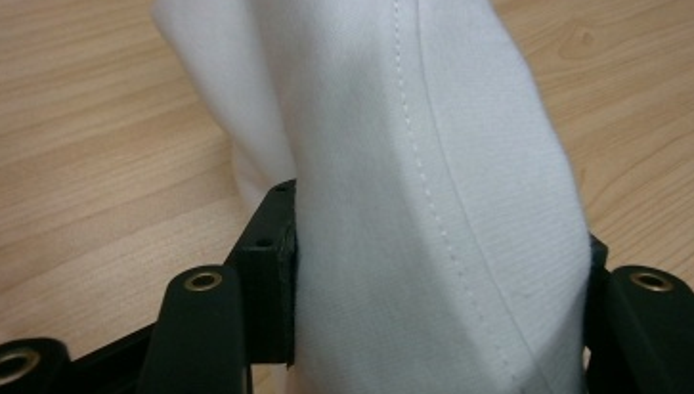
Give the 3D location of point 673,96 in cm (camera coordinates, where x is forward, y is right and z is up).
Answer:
(21.3, 17.5, 5.4)

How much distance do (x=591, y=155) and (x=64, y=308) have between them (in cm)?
22.7

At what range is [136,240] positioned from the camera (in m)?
0.158

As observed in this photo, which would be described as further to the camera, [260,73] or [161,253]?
[161,253]

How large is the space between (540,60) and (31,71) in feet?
0.775

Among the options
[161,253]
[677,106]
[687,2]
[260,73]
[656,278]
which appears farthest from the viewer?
[687,2]

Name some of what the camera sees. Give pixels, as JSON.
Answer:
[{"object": "white cloth", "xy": [421, 217]}]

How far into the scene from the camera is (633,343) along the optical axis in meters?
0.056

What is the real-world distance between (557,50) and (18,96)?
0.828 ft

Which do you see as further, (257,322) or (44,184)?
(44,184)

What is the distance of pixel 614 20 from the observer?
0.231 meters

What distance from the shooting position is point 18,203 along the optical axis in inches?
6.27

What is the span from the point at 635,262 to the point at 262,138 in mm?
168

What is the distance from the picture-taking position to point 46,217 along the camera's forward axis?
158mm

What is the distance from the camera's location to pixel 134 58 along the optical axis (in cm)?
19.0

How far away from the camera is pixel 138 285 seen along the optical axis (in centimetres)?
15.1

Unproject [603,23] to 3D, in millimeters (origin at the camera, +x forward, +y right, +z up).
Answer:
(229, 145, 98)

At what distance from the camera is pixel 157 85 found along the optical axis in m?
0.185
